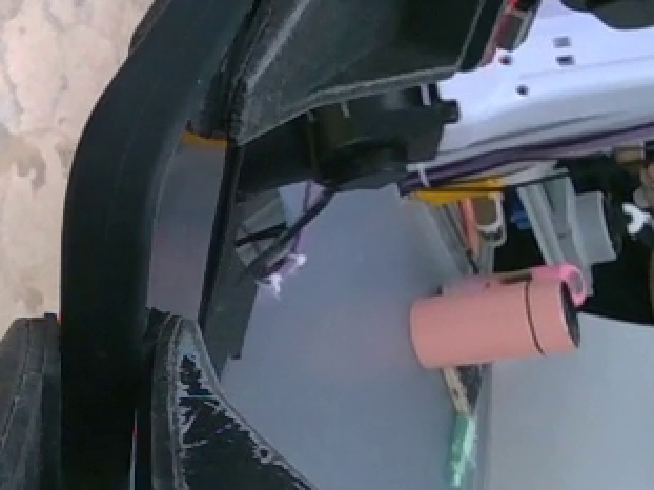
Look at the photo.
* **pixel (1, 251) vs pixel (78, 276) farther:** Pixel (1, 251).
* **pixel (78, 276) to pixel (575, 59) dist:** 424 mm.
* **farther of pixel (509, 11) and pixel (453, 436):** Pixel (453, 436).
* **3D distance between pixel (509, 11) and pixel (1, 251):** 264 mm.
* **pixel (575, 59) vs pixel (373, 57) depth delta:** 297 mm.
* **estimated depth of pixel (642, 186):** 1580 mm.
